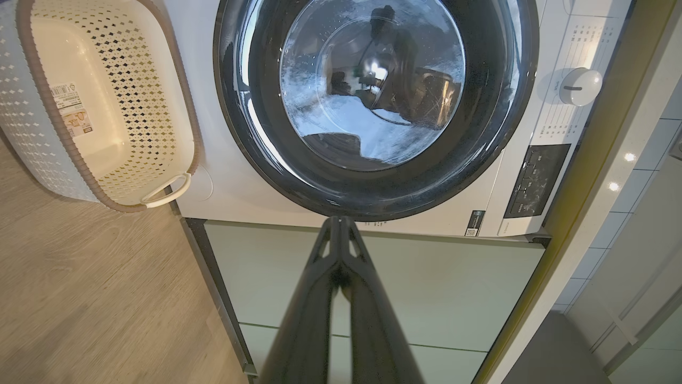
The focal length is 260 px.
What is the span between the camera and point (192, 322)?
742mm

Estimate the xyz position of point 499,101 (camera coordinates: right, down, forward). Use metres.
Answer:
(0.231, -0.122, 0.371)

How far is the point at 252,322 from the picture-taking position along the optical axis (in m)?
0.832

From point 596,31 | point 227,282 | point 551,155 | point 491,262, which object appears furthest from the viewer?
point 227,282

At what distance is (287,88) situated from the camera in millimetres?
457

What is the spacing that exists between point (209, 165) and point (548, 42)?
2.093 feet

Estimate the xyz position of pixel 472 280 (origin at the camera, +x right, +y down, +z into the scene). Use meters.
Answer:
(0.302, 0.215, 0.586)

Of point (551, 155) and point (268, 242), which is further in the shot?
point (268, 242)

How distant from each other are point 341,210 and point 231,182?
25.2 centimetres

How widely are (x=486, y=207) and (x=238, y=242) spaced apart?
0.566 meters

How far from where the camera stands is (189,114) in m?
0.495

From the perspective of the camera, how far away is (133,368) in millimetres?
542

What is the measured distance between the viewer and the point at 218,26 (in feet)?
1.280

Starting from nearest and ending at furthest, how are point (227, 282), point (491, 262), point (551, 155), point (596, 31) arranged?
point (596, 31) < point (551, 155) < point (491, 262) < point (227, 282)

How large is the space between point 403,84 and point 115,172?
0.544 meters

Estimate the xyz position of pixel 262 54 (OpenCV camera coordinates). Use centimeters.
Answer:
(-12.5, -21.2, 41.8)

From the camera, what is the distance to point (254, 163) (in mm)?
486

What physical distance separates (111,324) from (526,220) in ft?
2.762

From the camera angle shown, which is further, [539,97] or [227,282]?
[227,282]

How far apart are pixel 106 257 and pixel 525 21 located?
784 millimetres

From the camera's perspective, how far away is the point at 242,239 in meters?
0.646

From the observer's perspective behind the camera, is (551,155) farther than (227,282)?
No

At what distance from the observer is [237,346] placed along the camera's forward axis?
39.16 inches
